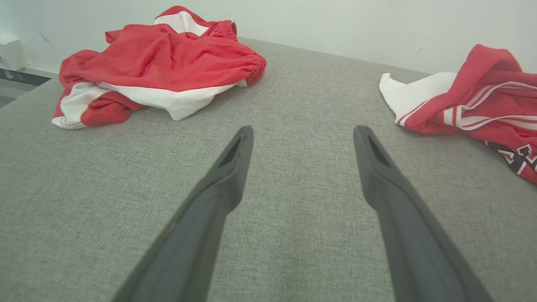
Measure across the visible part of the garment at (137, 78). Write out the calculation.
Physical size ≈ 19.9 cm
Edges: (56, 109), (237, 40)
Size in pixels = sqrt((237 - 56)^2 + (109 - 40)^2) = 194 px
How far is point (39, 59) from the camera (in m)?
0.714
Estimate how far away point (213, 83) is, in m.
0.251
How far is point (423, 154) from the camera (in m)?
0.258
